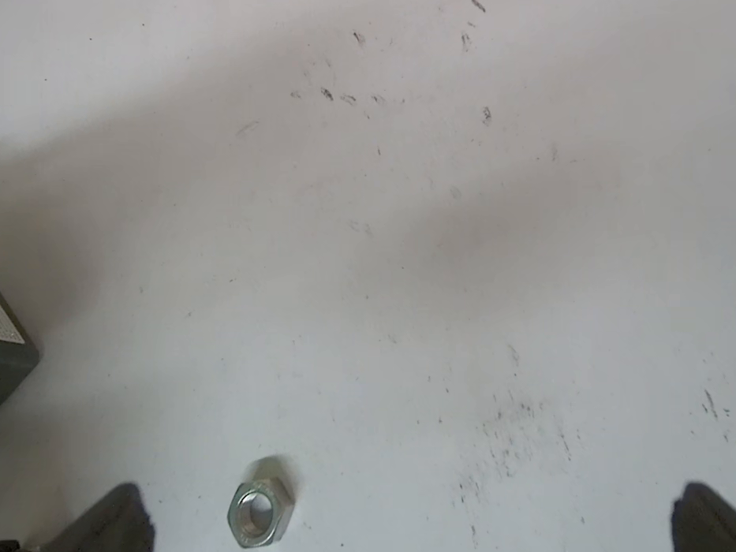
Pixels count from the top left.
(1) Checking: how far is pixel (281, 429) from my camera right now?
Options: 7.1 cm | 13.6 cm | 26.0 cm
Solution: 26.0 cm
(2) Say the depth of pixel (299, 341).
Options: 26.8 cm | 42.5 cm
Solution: 26.8 cm
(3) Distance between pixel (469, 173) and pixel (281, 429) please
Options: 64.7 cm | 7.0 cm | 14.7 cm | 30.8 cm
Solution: 14.7 cm
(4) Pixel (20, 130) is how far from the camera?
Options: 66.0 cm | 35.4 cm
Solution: 35.4 cm
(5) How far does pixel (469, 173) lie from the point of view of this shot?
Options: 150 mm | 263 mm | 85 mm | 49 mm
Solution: 263 mm
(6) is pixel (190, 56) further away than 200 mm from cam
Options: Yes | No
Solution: Yes
